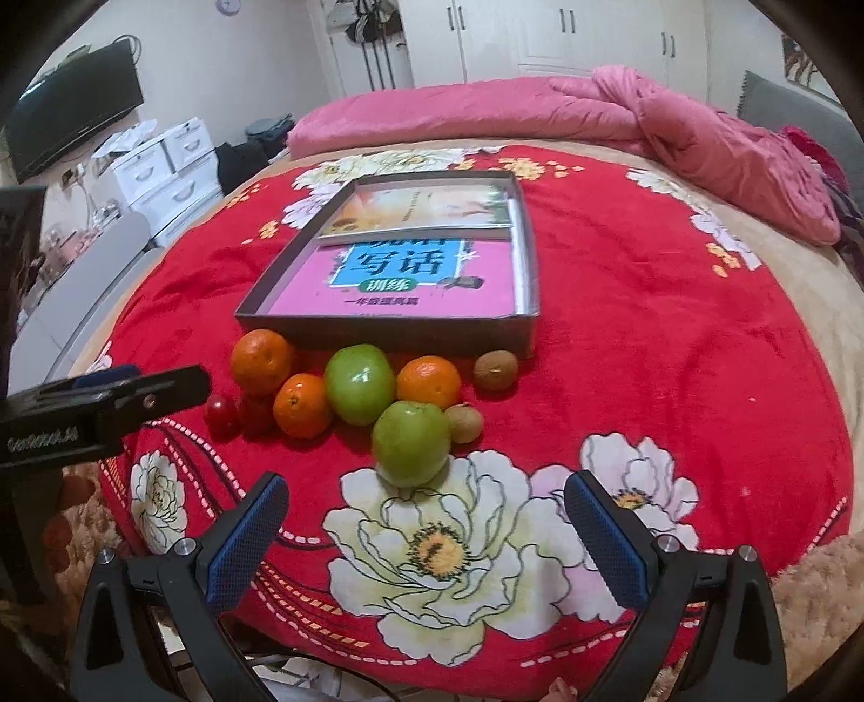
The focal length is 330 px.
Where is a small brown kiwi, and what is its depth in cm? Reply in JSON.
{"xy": [496, 369], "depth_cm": 18.8}
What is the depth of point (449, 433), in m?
0.164
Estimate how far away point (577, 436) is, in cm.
16.5
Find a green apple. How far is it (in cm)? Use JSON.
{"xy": [412, 432], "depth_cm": 15.4}
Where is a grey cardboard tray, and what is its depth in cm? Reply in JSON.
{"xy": [418, 335], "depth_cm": 20.6}
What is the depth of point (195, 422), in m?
0.209
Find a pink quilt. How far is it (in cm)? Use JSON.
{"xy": [589, 115], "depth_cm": 51.3}
